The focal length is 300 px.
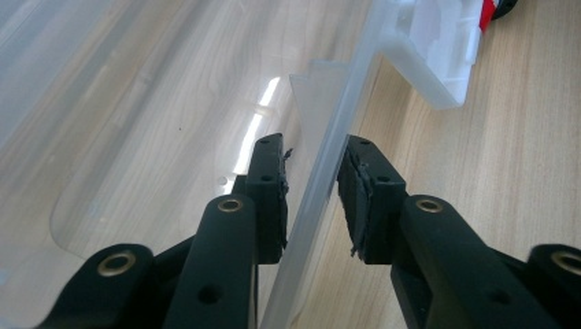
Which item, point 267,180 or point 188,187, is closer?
point 267,180

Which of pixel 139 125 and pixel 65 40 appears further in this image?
pixel 65 40

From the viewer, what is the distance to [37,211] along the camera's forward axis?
19.6cm

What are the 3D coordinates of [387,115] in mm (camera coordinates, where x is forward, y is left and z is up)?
(186, -60, 31)

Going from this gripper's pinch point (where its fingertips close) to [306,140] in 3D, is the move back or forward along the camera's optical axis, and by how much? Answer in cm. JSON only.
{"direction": "forward", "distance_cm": 7.5}

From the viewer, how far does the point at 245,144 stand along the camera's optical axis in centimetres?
19.3

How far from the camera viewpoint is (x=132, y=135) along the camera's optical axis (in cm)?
20.8

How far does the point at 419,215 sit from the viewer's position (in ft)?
0.230

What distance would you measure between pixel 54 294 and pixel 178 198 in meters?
0.089

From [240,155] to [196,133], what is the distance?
37 mm

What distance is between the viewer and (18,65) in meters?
0.253

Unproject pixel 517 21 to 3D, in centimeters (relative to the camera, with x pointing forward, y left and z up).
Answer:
(19.8, -15.2, 9.6)

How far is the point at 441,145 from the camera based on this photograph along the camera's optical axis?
173mm

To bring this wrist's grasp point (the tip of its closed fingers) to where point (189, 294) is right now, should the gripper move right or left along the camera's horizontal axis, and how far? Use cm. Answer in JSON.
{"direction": "left", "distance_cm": 2.7}

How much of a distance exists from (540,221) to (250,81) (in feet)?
0.621

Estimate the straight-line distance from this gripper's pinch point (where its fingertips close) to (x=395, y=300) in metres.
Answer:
0.085

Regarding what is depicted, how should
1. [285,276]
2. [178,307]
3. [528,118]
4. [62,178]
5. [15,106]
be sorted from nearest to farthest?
[178,307] < [285,276] < [528,118] < [62,178] < [15,106]

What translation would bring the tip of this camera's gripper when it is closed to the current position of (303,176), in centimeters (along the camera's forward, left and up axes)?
(6.7, 0.2, -0.5)

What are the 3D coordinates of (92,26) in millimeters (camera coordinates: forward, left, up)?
(258, 174, 121)

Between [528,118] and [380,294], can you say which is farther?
[528,118]

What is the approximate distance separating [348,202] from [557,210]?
0.430 ft

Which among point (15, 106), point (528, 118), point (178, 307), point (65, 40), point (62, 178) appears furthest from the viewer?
point (65, 40)

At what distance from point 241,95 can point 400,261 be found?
162 mm

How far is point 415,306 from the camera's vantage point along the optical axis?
0.067 metres

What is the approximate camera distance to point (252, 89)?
0.683 ft

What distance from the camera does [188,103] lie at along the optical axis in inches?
8.33
